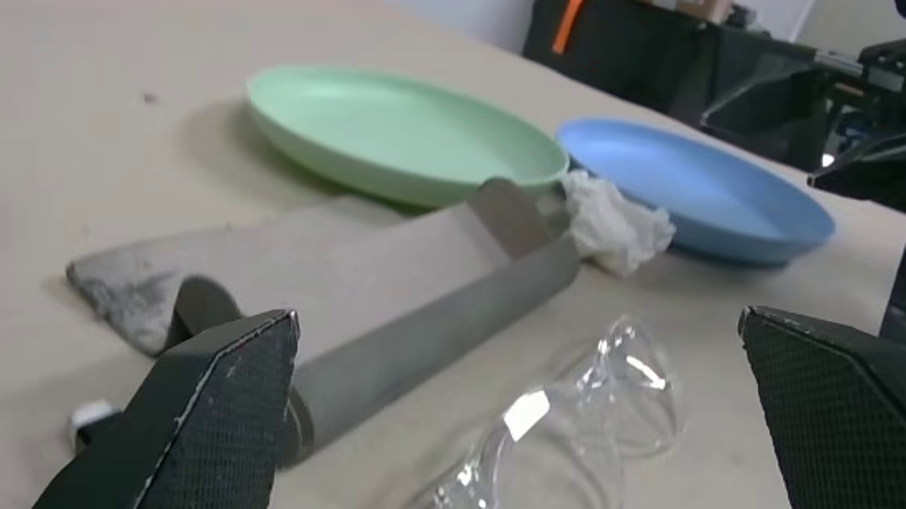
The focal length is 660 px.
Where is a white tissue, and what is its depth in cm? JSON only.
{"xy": [617, 232], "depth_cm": 30.6}
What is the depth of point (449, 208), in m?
0.27
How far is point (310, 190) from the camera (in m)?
0.30
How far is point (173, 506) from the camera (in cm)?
6.1
